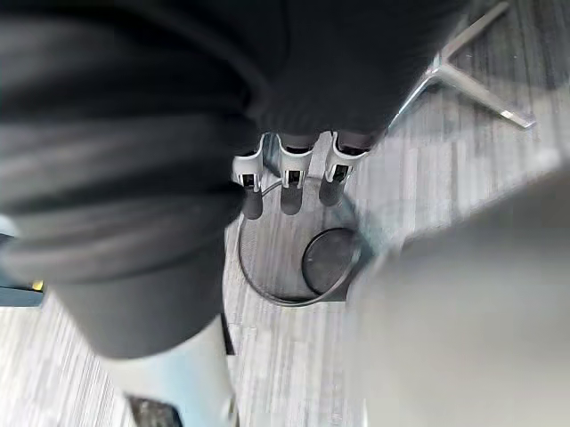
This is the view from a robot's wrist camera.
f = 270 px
sensor-to-spot at (191,340) distance: 6 cm
sensor-to-spot at (479,296) distance: 15 cm
sensor-to-spot at (360,95) distance: 6 cm
sensor-to-spot at (520,251) distance: 15 cm
sensor-to-spot at (483,53) distance: 57 cm
sensor-to-spot at (76,52) distance: 4 cm
the spot at (431,330) observed depth: 13 cm
true distance the spot at (483,53) to the spot at (191,340): 80 cm
